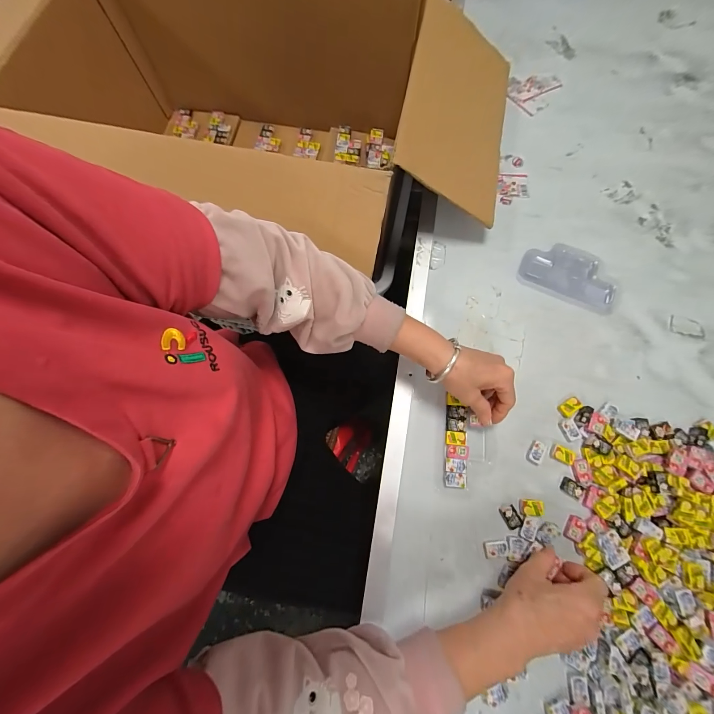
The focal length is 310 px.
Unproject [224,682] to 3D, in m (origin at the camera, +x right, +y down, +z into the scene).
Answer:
(-0.099, 0.243, 0.233)

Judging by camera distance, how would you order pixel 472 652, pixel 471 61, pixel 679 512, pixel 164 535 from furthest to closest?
pixel 471 61, pixel 679 512, pixel 472 652, pixel 164 535

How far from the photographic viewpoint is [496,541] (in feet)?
1.222

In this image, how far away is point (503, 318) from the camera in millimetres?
444

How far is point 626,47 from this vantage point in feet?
1.827

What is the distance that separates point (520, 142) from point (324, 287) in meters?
0.455

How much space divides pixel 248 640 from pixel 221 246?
1.073ft

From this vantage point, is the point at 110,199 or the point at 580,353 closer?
the point at 110,199

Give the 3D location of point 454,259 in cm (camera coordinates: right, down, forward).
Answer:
(14.5, -14.6, 46.5)

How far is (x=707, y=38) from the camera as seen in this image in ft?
1.848

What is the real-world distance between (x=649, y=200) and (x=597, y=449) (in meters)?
0.408

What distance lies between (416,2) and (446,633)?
794mm

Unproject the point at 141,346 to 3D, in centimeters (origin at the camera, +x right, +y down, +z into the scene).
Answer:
(-14.0, -0.7, 20.3)

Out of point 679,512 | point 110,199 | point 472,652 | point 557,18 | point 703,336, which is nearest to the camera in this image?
point 110,199

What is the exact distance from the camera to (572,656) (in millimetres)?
343

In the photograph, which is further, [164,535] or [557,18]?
[557,18]

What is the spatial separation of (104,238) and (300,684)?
353 mm

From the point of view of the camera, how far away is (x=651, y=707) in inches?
12.71

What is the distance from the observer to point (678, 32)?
56.8 cm

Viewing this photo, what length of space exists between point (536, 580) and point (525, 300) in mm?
340

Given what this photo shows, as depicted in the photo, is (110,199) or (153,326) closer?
(110,199)

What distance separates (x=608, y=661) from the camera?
326mm

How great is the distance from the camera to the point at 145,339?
0.672 ft
